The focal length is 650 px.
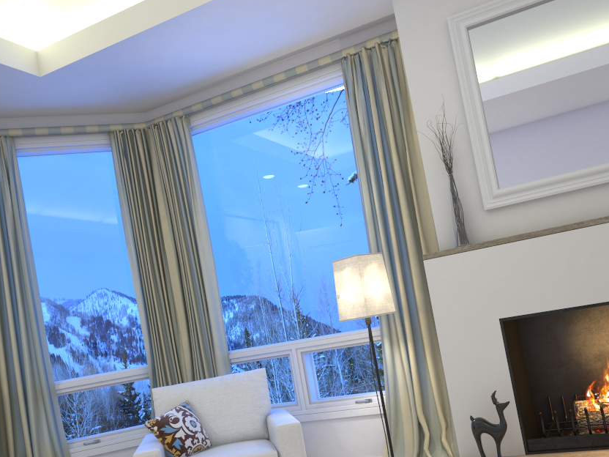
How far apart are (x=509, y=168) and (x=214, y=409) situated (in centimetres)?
193

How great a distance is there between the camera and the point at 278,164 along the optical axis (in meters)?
4.07

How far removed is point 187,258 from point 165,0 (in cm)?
159

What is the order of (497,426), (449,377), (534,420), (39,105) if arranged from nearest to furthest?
(497,426) < (449,377) < (534,420) < (39,105)

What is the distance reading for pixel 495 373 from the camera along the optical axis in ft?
9.44

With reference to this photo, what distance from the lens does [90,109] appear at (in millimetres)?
4237

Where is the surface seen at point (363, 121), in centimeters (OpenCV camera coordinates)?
(33, -60, 368)

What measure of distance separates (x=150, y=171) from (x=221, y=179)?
0.49 m

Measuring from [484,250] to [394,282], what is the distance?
73 centimetres

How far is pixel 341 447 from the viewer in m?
3.69

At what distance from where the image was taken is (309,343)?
12.5 feet

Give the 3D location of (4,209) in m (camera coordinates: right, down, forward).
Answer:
(-1.82, -0.11, 3.95)

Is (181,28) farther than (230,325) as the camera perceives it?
No

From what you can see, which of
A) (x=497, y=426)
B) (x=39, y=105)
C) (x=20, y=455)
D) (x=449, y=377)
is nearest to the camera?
(x=497, y=426)

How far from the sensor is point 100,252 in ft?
13.9

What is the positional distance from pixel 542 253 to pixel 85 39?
2565mm

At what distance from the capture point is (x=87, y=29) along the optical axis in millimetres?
3525

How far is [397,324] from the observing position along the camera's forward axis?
349 centimetres

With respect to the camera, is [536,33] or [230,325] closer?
[536,33]

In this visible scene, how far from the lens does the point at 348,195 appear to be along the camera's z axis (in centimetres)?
385

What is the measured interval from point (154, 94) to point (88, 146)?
1.86ft

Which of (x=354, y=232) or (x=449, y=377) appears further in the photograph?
(x=354, y=232)

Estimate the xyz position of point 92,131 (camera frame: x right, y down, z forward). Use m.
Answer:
(-1.36, -0.62, 4.23)
